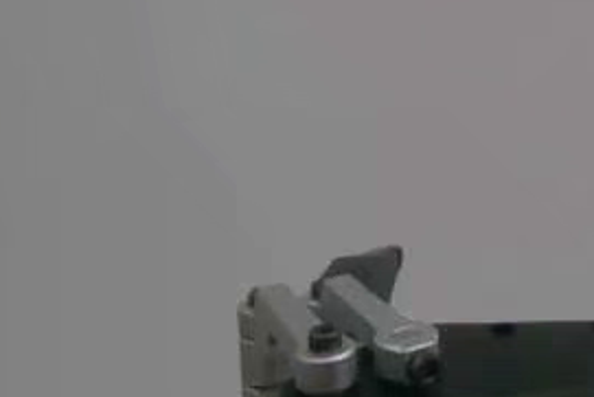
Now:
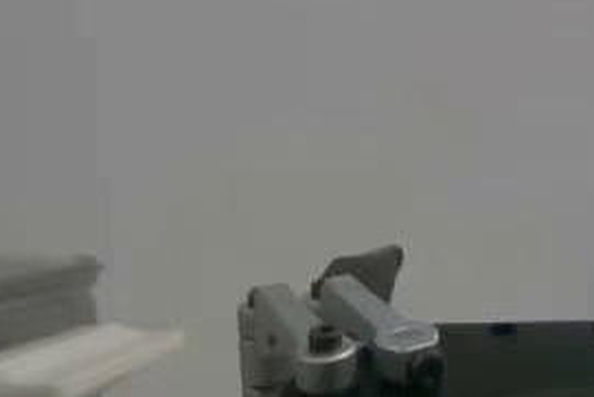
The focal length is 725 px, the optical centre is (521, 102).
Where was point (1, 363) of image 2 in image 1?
out of view
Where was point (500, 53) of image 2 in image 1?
out of view
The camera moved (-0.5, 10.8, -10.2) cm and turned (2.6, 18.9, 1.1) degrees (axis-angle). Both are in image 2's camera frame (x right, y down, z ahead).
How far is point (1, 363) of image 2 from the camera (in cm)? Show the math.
Same point in image 1: out of view, so can't triangulate
Depth by eye ≈ 23.2 cm
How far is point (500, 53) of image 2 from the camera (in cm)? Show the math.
Same point in image 1: out of view, so can't triangulate
Depth by eye ≈ 65.1 cm
